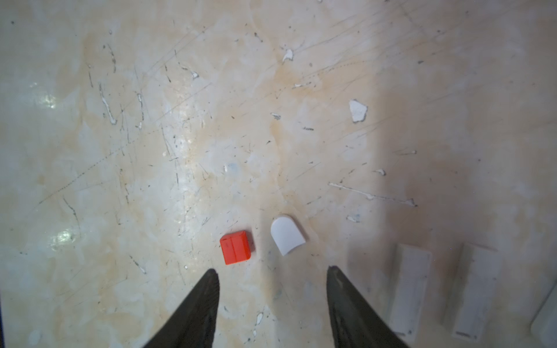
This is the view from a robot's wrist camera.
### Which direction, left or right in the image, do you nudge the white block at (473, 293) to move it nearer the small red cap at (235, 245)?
Left.

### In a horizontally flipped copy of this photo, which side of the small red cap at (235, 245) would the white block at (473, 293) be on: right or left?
Left.

